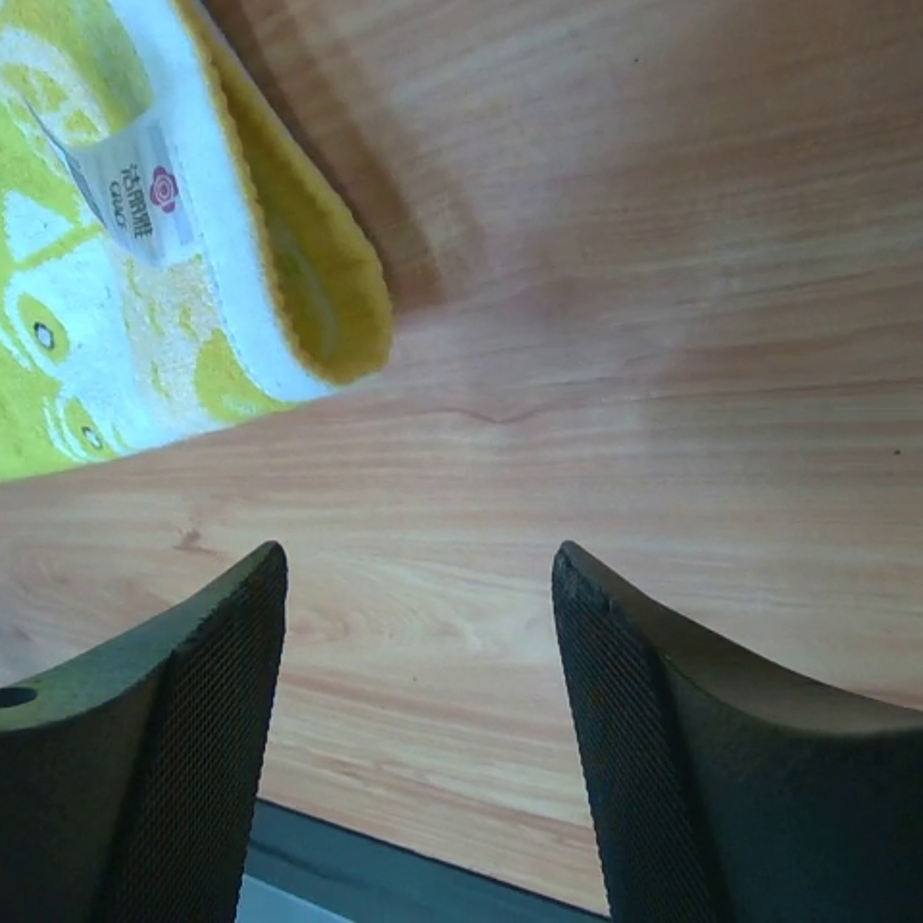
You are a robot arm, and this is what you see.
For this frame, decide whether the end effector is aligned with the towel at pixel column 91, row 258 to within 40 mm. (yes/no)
no
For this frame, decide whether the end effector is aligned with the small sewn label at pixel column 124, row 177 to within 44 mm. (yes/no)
no
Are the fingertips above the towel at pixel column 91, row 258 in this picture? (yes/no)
No.
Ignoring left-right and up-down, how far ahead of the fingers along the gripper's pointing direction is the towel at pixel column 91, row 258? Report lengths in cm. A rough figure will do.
9 cm along the approach axis.
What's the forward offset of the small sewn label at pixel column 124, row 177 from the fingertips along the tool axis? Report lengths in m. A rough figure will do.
Approx. 0.07 m.
